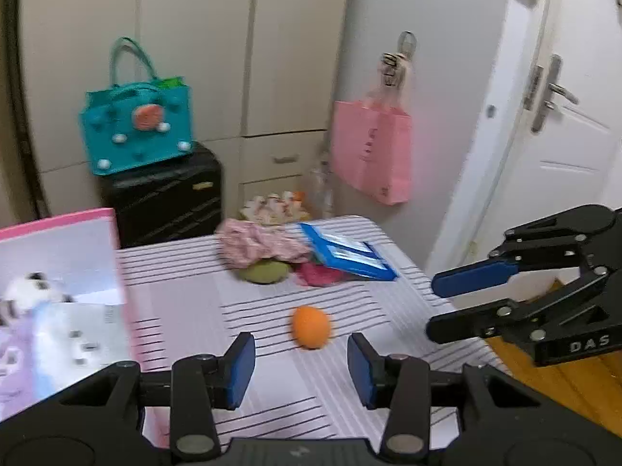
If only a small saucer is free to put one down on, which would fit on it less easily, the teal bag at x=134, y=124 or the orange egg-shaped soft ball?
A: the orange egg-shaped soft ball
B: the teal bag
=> B: the teal bag
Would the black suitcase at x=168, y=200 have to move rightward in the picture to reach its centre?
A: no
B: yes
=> B: yes
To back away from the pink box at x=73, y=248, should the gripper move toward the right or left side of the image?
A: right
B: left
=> A: right
